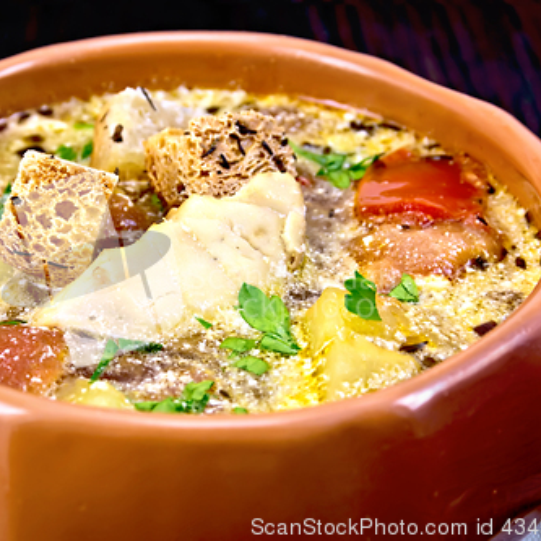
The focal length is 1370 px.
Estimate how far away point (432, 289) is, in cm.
27.1
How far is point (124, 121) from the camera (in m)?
0.31
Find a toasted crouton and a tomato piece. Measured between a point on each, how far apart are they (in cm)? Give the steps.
Toasted crouton: at (216, 155), depth ≈ 28.7 cm
Tomato piece: at (7, 354), depth ≈ 24.4 cm
Difference across the image ≈ 5.5 cm
Depth difference = 28.7 − 24.4 = 4.3 cm
Straight-line distance = √(difference across the image² + depth difference²) = √(5.5² + 4.3²) = 7.0 cm
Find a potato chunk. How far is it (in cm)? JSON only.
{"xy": [351, 324], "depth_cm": 25.2}
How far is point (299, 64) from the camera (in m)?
0.34
